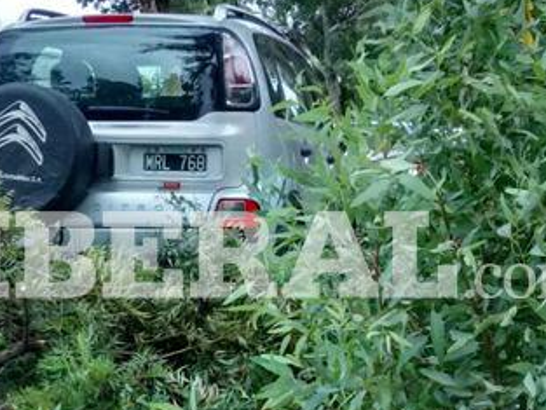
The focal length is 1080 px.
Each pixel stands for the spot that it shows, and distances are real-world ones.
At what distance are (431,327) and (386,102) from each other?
0.53 m

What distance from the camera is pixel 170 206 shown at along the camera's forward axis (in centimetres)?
585

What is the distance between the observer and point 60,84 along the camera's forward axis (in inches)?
258

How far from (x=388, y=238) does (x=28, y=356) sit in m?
2.83

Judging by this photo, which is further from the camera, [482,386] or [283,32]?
[283,32]

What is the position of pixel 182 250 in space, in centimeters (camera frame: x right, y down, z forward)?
(-44, 22, 517)

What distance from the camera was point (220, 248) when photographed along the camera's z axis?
4930 millimetres

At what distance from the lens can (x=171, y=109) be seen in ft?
20.5

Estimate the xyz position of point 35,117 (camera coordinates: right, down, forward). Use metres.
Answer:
(-1.24, -0.46, 5.59)

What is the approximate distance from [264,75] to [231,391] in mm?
2386

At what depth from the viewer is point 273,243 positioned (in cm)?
272

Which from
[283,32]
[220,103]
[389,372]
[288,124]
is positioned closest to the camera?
[389,372]

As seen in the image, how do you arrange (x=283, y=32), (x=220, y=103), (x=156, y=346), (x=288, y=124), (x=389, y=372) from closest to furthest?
(x=389, y=372) < (x=288, y=124) < (x=156, y=346) < (x=220, y=103) < (x=283, y=32)

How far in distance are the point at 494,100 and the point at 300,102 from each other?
71 centimetres

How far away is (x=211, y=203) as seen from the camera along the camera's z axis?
19.3 feet

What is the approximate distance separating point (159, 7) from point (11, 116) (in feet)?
60.8

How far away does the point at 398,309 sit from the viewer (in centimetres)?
239

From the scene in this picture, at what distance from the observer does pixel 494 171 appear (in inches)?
98.0

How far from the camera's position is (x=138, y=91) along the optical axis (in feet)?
20.9

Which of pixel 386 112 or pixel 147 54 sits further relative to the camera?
pixel 147 54

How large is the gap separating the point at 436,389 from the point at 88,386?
2299 mm

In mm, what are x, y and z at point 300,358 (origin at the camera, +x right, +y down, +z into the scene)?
(66, 363, 2554)

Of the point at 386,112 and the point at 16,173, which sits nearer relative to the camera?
the point at 386,112
